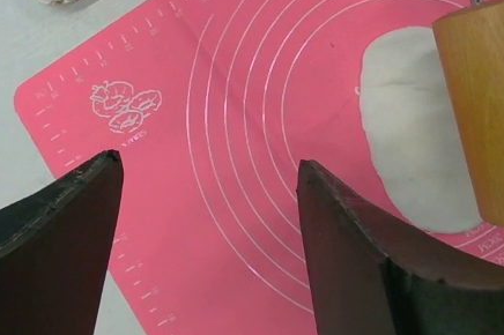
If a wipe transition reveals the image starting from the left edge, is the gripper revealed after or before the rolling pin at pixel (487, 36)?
before

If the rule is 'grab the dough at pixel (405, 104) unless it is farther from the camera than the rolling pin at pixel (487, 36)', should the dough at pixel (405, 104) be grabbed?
no

